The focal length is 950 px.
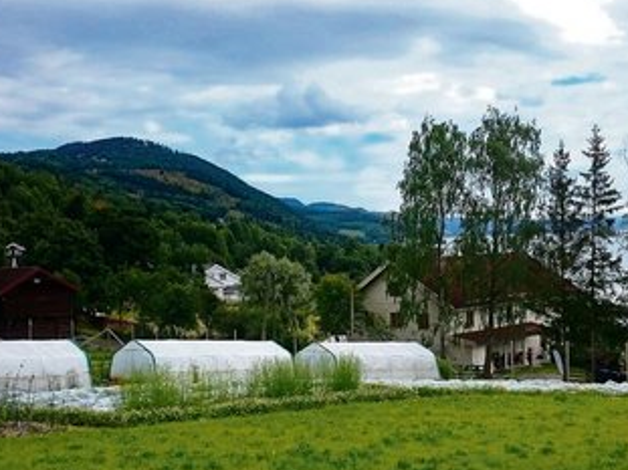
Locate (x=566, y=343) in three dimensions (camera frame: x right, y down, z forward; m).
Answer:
(12.81, 5.54, 47.86)

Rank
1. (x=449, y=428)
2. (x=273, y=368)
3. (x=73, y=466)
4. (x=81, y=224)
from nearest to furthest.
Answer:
(x=73, y=466) → (x=449, y=428) → (x=273, y=368) → (x=81, y=224)

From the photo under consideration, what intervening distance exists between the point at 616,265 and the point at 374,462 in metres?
36.2

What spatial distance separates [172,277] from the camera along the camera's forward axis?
258 feet

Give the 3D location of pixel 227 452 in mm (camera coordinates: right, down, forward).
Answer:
(-1670, 4199, 18216)

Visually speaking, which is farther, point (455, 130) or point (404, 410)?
point (455, 130)

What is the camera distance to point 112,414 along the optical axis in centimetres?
2506

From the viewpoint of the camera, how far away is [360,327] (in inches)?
2654

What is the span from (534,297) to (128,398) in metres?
29.6

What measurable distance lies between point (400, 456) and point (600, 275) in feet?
115

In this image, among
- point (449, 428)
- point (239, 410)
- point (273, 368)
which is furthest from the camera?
point (273, 368)

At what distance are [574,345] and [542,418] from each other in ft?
95.0

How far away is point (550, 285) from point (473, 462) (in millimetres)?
35438

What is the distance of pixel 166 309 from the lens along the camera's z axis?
7106cm

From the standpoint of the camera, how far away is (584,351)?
55.9 m

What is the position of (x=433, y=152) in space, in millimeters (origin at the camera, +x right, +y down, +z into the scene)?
(6435, -4453, 51462)

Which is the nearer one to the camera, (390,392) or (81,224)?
(390,392)

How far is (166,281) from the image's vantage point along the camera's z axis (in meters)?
75.7

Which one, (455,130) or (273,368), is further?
(455,130)

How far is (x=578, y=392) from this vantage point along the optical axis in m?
35.7

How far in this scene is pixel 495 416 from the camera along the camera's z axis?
2584 centimetres

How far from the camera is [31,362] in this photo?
3447 centimetres

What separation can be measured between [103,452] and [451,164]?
3584cm
